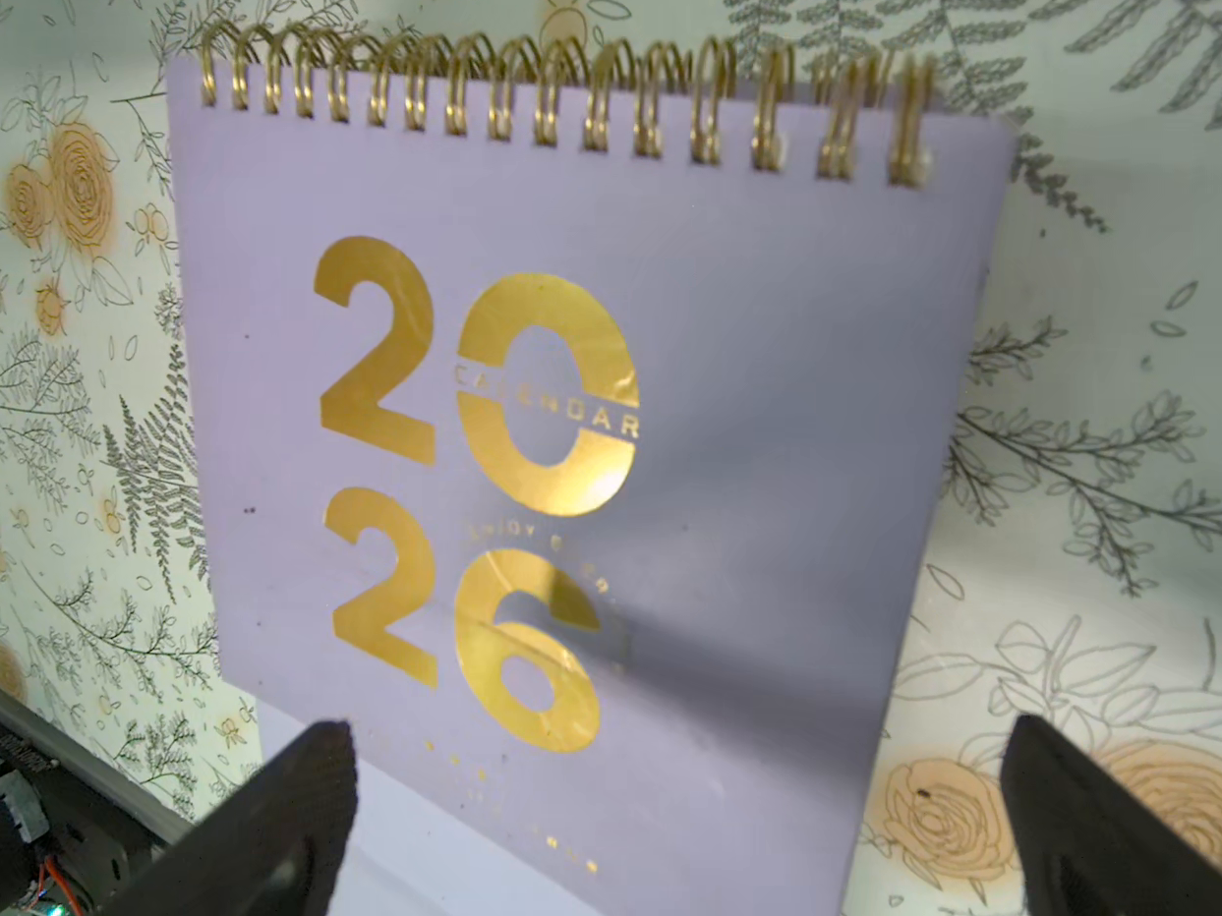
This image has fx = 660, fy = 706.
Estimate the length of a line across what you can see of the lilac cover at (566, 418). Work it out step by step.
Physical size ≈ 12.7 cm
Edges: (533, 867), (587, 153)
Size in the image = √((587 − 533)² + (867 − 153)²) = 716 px
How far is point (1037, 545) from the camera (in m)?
0.127
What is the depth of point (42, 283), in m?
0.265
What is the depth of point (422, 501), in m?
0.125
